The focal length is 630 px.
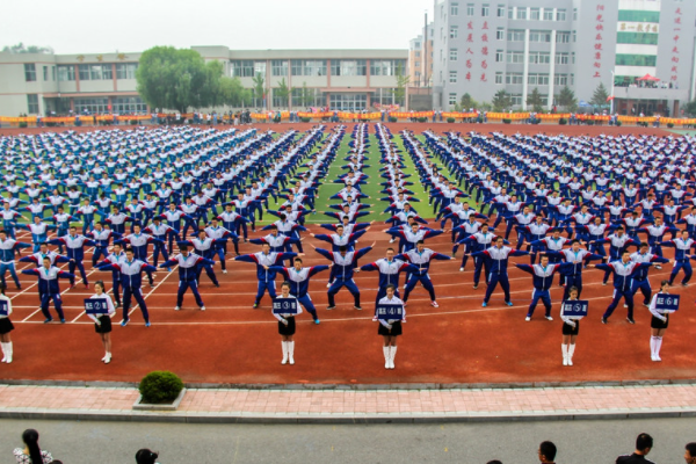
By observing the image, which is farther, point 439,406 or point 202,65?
point 202,65

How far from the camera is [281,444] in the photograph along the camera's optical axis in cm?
864

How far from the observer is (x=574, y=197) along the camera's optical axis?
955 inches

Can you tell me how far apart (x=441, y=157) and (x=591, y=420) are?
30.3 m

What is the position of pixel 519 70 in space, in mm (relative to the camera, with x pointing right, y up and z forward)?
(21051, 19909, 77312)

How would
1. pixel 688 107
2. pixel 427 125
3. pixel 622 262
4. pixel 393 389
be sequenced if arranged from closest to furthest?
pixel 393 389 → pixel 622 262 → pixel 427 125 → pixel 688 107

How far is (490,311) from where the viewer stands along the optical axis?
44.5ft

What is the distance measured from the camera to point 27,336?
12.4 m

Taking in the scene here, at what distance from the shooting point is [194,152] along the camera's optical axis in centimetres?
3534

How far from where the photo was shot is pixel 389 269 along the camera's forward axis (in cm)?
1306

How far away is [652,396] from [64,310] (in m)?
11.8

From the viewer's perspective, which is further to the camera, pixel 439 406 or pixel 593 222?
pixel 593 222

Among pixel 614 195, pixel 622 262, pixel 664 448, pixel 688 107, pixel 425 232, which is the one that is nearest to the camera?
pixel 664 448

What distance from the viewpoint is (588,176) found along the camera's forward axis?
2702 cm

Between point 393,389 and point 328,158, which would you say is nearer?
point 393,389

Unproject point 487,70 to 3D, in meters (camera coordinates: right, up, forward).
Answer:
(16.86, 19.52, 75.81)

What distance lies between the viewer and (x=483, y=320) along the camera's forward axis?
42.7ft

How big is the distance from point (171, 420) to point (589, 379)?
6.64 metres

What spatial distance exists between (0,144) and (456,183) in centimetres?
3039

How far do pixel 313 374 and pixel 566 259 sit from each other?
6406mm

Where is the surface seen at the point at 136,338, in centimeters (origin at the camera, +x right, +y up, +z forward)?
(-416, -208, 1234)

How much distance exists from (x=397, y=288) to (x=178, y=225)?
813 cm

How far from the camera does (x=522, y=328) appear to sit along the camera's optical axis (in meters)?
12.6
